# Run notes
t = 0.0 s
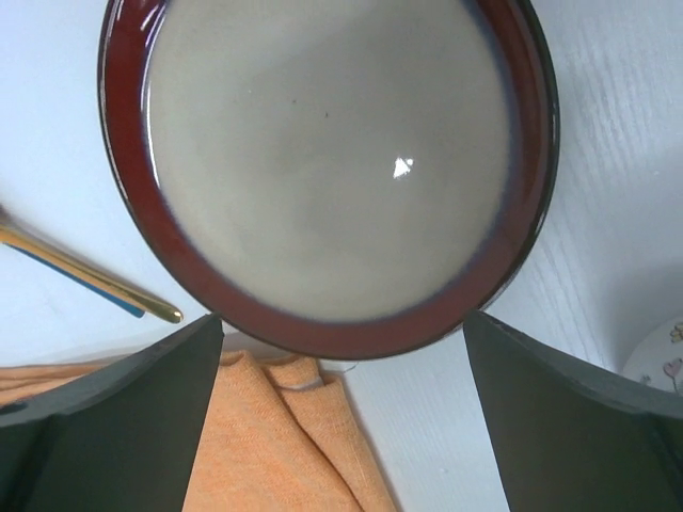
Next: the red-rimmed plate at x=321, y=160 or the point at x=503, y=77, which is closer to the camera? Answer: the point at x=503, y=77
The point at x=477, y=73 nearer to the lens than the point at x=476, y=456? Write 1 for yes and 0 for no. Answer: 1
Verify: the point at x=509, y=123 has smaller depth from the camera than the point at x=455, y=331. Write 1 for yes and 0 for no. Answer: 1
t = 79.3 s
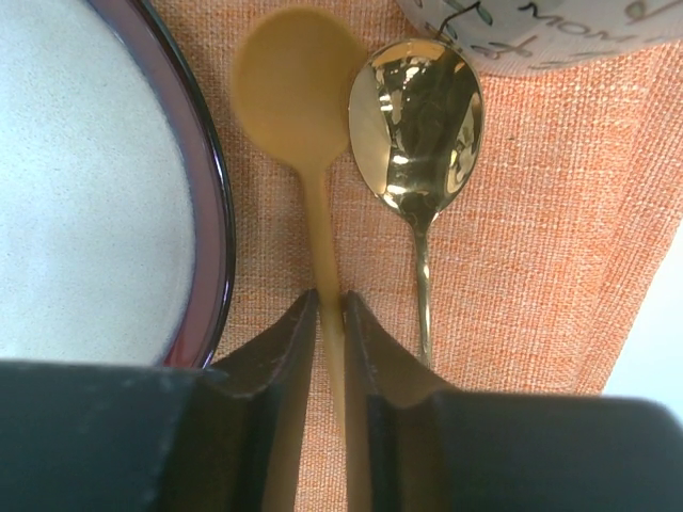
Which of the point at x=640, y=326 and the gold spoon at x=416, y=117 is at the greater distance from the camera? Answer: the point at x=640, y=326
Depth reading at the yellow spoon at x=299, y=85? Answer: 11.9 centimetres
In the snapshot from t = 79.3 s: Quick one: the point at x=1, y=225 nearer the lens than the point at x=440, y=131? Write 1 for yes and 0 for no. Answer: 0
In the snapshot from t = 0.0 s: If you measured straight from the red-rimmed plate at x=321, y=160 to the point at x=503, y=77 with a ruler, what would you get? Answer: 7.9 centimetres
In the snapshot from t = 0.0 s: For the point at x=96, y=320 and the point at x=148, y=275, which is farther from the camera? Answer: the point at x=96, y=320
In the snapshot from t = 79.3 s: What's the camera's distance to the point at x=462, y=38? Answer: 9.8 centimetres
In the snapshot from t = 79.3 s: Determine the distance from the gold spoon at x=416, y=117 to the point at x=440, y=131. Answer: 0.8 centimetres
